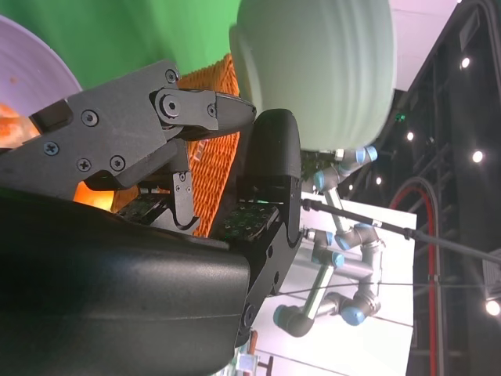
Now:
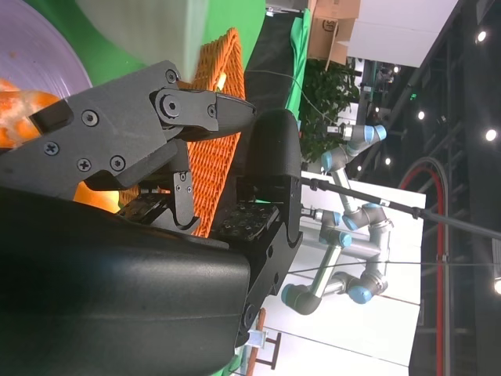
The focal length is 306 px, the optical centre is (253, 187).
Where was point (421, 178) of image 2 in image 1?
[411, 198]
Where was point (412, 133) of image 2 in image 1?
[402, 153]
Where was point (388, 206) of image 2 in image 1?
[380, 227]
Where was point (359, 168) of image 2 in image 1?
[351, 187]
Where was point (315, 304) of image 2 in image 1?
[308, 325]
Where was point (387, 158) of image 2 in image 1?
[378, 178]
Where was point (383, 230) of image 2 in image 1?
[375, 250]
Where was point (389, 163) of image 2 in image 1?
[380, 183]
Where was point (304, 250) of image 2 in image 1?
[297, 270]
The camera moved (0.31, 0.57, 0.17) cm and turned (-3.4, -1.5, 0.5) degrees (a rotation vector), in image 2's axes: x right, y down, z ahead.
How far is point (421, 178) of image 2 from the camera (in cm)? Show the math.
Same point in image 1: (411, 198)
Lens distortion: small
With the camera's turn undone = (411, 198) rotated by (3.4, 1.5, -0.5) degrees = (421, 178)
Parallax in x = 421 - 421 = 0 px, too small to triangulate
Depth ≈ 538.0 cm
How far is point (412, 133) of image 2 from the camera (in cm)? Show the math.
Same point in image 1: (402, 153)
Lens distortion: small
With the camera's turn undone = (402, 153) rotated by (3.4, 1.5, -0.5) degrees = (413, 133)
Parallax in x = 413 - 412 = 1 px, too small to triangulate
Depth ≈ 546.5 cm
